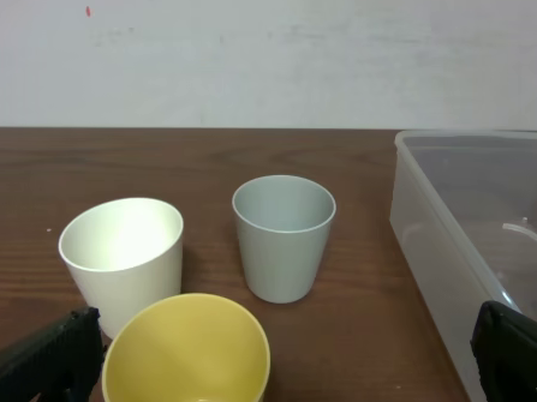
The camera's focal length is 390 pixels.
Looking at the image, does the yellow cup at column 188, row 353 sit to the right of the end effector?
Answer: No.
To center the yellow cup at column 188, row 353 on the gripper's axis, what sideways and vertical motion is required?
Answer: Left: 2.1 in, then down: 4.5 in.
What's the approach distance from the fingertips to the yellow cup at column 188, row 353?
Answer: 3.5 in.
